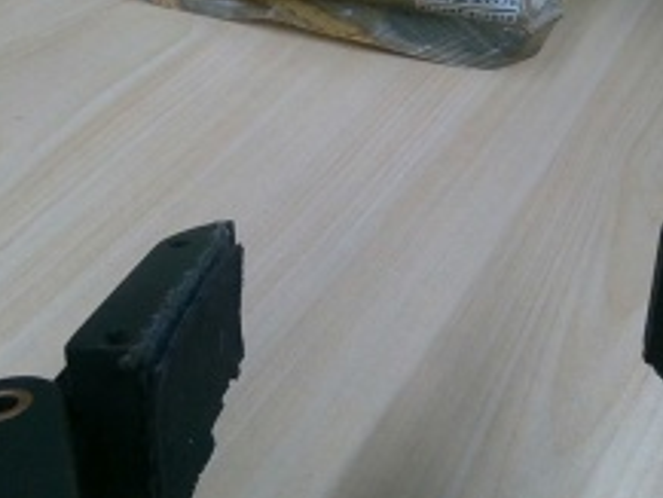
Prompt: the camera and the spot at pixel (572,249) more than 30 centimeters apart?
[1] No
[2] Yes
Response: 1

